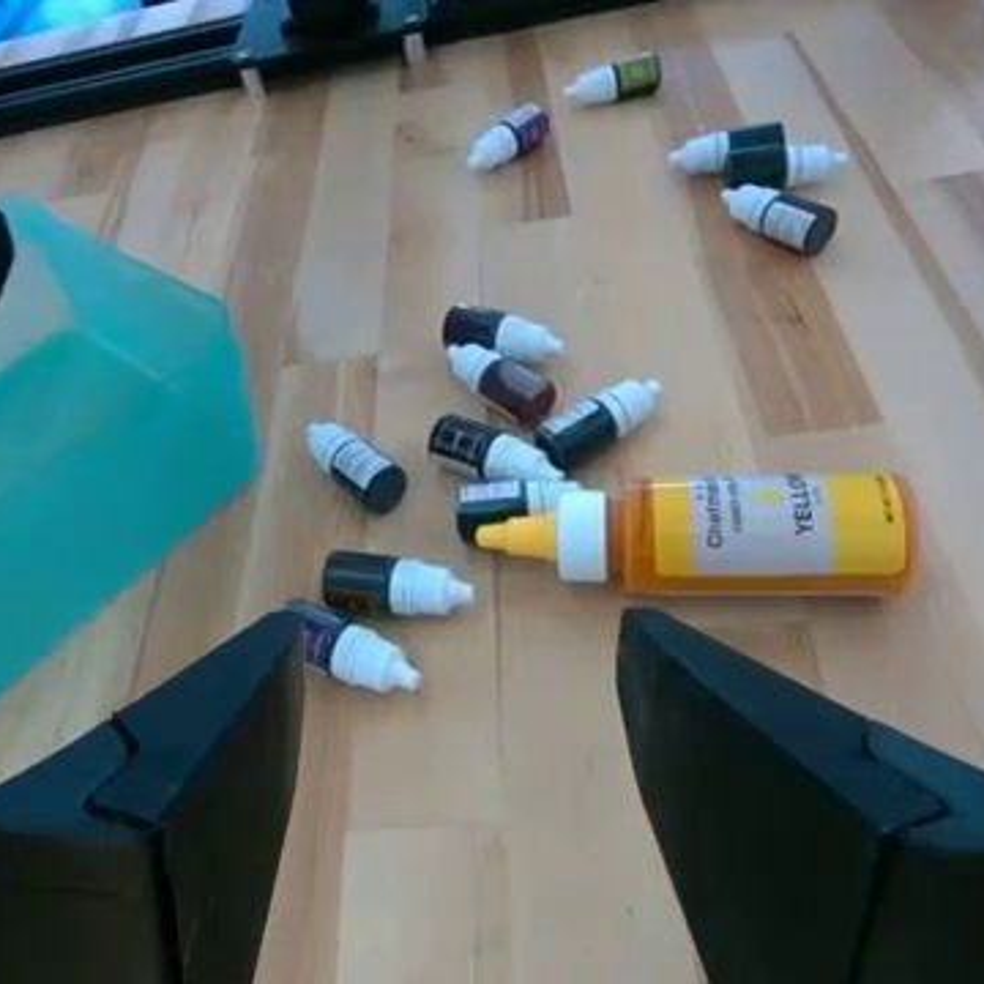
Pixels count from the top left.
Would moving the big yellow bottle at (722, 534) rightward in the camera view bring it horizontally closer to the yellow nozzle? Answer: No.
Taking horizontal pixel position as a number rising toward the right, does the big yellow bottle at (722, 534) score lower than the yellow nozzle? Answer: No.
